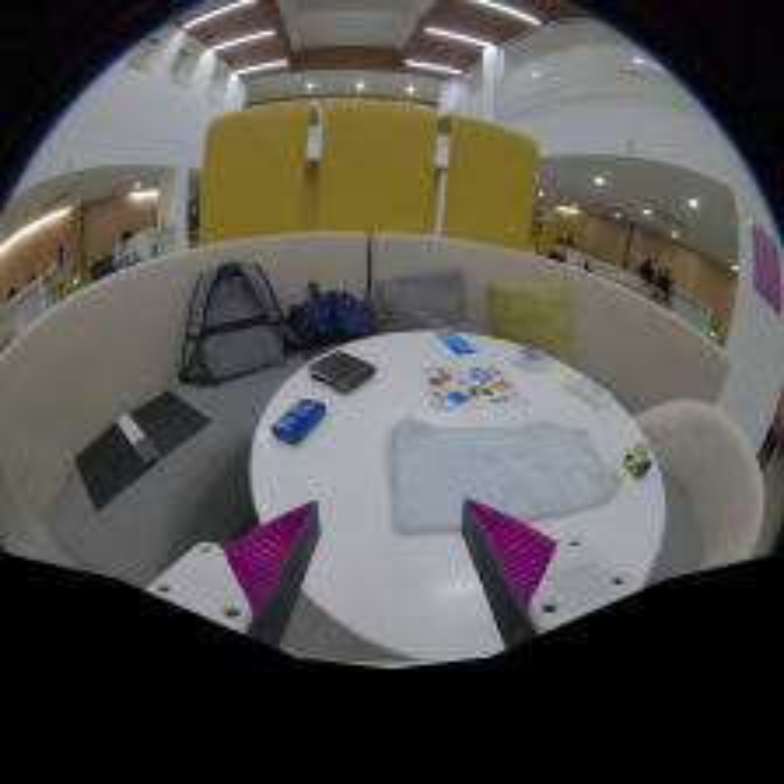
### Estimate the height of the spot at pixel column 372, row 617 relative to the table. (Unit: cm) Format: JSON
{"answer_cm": 0.0}

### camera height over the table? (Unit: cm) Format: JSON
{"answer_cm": 33.9}

